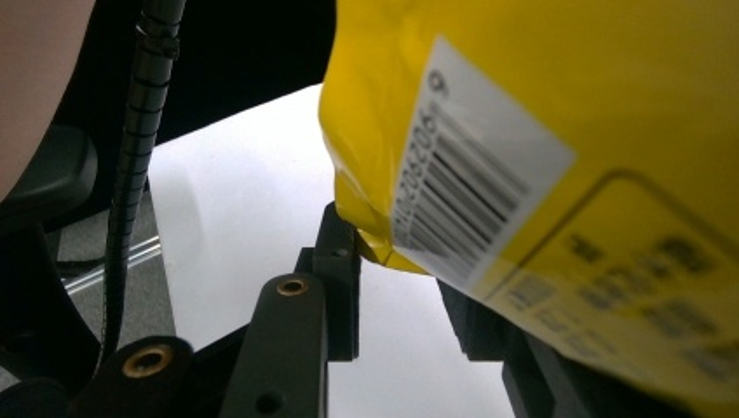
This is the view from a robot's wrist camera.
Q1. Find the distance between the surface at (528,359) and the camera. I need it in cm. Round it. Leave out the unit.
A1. 8

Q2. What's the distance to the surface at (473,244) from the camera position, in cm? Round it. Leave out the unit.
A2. 6

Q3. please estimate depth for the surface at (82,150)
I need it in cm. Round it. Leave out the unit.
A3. 24

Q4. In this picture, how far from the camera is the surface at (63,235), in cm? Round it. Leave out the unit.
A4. 131

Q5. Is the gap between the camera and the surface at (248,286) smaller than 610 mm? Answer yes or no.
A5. yes

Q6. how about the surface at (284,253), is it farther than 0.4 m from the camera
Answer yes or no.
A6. no

